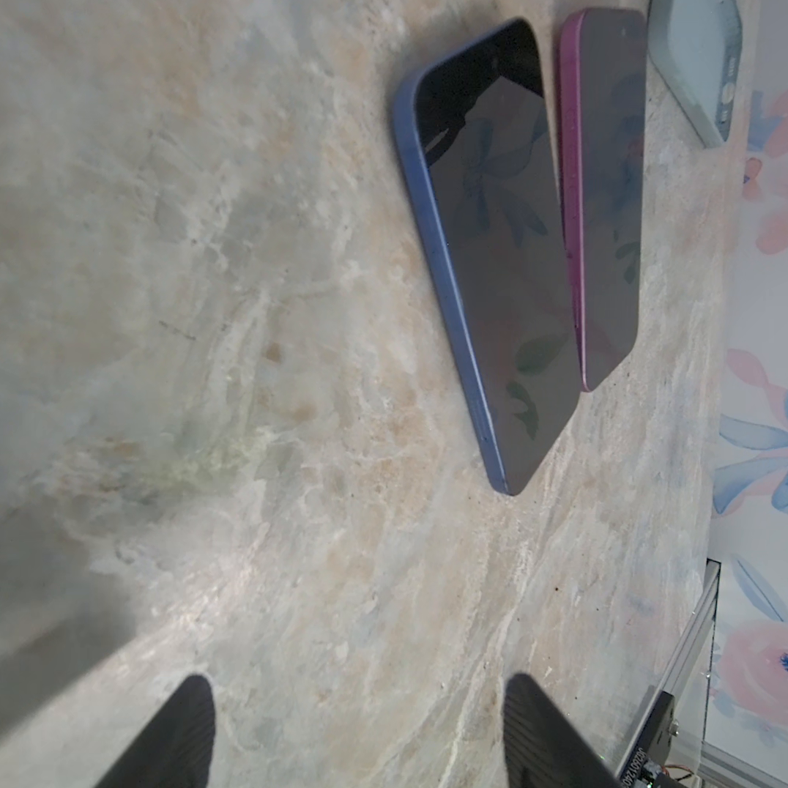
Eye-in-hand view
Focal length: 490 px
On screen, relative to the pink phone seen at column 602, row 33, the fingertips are lower.
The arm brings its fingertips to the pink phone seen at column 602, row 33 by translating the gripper 10 cm right, 13 cm up and 17 cm forward.
